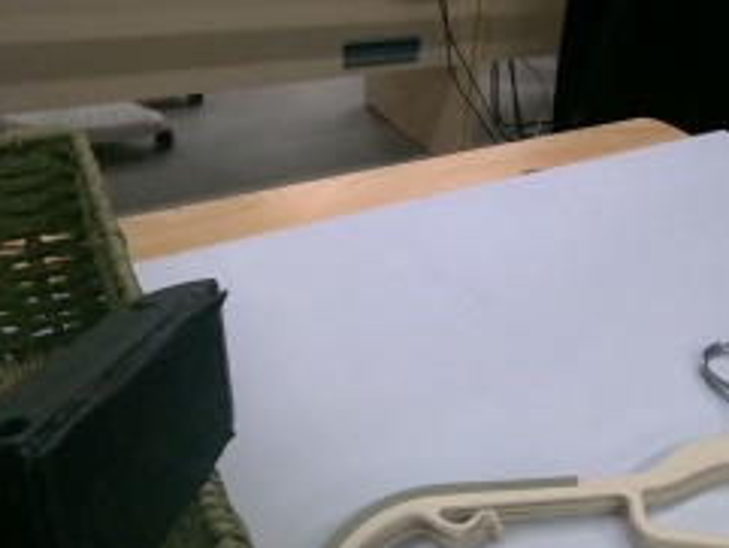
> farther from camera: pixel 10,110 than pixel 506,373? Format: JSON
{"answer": true}
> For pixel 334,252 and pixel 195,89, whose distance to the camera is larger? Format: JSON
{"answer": "pixel 195,89"}
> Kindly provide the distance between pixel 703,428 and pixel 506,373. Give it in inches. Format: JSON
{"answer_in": 4.4}
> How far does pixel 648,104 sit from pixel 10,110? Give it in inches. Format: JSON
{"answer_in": 52.1}
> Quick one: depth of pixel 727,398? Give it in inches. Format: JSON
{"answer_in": 13.9}
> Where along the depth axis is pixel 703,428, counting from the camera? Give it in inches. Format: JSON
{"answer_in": 13.2}
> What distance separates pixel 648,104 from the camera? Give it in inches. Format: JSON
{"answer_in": 56.2}
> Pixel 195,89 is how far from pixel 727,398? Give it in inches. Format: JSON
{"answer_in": 53.7}
